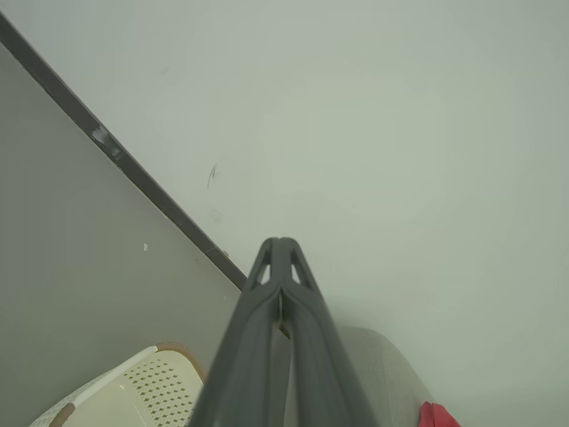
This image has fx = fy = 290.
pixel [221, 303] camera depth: 73.0 cm
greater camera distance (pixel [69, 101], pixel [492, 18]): Pixel [69, 101]
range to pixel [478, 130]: 48.1 cm
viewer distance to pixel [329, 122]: 51.5 cm
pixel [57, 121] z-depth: 53.8 cm
